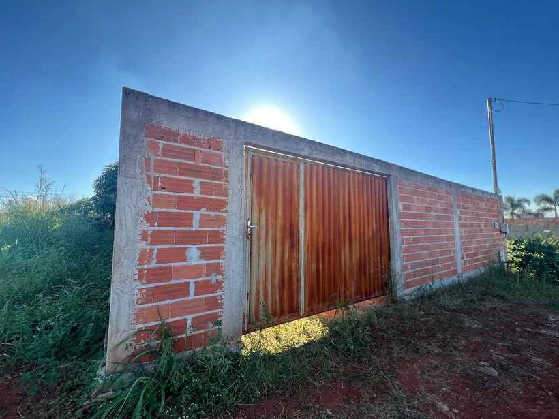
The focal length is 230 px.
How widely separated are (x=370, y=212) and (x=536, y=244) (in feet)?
18.1

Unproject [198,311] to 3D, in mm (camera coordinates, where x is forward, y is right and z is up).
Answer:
(2074, -718, -902)

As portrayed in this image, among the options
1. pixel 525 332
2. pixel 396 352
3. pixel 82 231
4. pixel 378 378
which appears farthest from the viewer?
pixel 82 231

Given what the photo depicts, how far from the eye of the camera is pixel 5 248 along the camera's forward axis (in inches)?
139

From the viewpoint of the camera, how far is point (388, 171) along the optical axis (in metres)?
3.86

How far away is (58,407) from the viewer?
161cm

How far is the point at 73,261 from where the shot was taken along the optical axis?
12.2 feet

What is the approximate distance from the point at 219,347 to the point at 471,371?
230 centimetres

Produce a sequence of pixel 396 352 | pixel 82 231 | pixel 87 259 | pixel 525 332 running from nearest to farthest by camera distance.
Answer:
1. pixel 396 352
2. pixel 525 332
3. pixel 87 259
4. pixel 82 231

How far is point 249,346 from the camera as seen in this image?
2.42 m

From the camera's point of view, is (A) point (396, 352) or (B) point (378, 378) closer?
(B) point (378, 378)

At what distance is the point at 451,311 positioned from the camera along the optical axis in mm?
3523

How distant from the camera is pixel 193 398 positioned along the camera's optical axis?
169 centimetres

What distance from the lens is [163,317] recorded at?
6.35 ft

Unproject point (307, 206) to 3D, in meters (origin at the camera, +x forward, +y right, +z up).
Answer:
(2.99, 0.36, 0.04)

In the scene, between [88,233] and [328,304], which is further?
[88,233]

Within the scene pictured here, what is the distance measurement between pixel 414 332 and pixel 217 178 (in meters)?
2.92

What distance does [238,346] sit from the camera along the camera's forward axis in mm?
2206

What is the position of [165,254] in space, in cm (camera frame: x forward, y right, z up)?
(197, -96, -37)

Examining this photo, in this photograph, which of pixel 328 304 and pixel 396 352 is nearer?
pixel 396 352

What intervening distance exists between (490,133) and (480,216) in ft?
17.3

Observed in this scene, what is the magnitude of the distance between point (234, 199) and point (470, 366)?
2.75 metres

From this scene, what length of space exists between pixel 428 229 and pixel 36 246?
22.3ft
